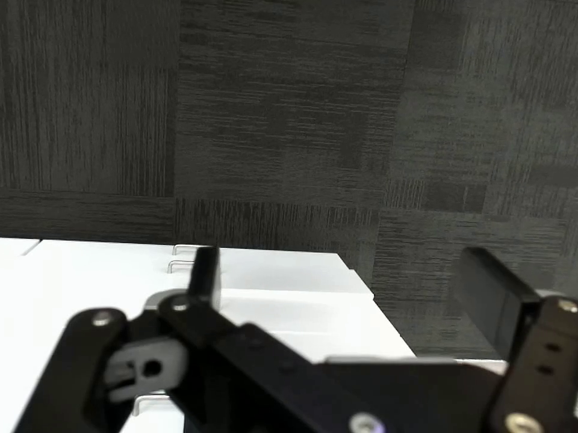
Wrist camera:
Question: depth from camera for the point at (524, 67)
Answer: About 131.7 centimetres.

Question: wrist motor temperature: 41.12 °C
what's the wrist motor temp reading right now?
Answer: The wrist motor is reading 41.12 °C.

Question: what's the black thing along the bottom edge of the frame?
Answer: the robot's gripper

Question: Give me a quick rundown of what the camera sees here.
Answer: The camera looks down past a black gripper with its jaws apart. Below it is white furniture with thin metal handles, and the rest of the view is dark grey patterned flooring. Nothing appears to be held between the jaws.

Question: Quick one: the point at (545, 101) nearer the lens than the white drawer counter at (74, 283)? Write 1 for yes and 0 for no.
Answer: 0

Question: The point at (165, 312) and the point at (348, 23): which of them is farther from the lens?
Answer: The point at (348, 23) sits farther back.

Question: The point at (34, 67) and the point at (147, 383): which is further from the camera?
Answer: My answer is the point at (34, 67).

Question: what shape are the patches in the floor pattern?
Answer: rectangular

